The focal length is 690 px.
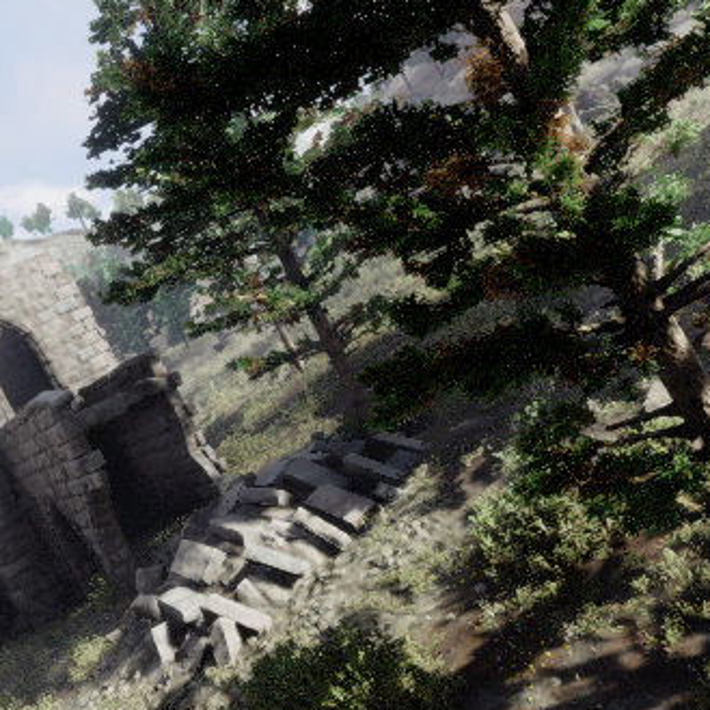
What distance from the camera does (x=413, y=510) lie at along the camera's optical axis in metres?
11.1

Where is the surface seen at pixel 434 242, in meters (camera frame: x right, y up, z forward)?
(0.56, 0.85, 5.43)

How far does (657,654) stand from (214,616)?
6.43m

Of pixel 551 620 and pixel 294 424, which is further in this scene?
pixel 294 424

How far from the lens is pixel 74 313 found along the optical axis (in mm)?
20835

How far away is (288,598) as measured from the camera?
10.7 m

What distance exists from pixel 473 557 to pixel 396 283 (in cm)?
1934

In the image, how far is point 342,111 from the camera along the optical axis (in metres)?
14.7

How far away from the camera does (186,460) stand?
17771 mm

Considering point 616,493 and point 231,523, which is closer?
point 616,493

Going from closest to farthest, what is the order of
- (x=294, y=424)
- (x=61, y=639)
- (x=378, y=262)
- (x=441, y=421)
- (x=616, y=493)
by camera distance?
(x=616, y=493) → (x=441, y=421) → (x=61, y=639) → (x=294, y=424) → (x=378, y=262)

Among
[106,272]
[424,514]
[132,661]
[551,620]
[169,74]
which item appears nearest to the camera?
[169,74]

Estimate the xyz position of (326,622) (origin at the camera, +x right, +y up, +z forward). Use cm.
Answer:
(-45, -362, 951)

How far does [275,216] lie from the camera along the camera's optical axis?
5.40m

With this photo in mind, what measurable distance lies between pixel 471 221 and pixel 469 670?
469 centimetres

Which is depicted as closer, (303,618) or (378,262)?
(303,618)

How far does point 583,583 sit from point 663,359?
3262 millimetres

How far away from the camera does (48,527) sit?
57.1 feet

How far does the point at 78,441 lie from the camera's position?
14.3 metres

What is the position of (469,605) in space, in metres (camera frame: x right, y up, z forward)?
(1.22, -2.86, 8.35)

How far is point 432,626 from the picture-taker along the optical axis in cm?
836

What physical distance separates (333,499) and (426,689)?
5407mm

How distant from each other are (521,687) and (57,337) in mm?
17665
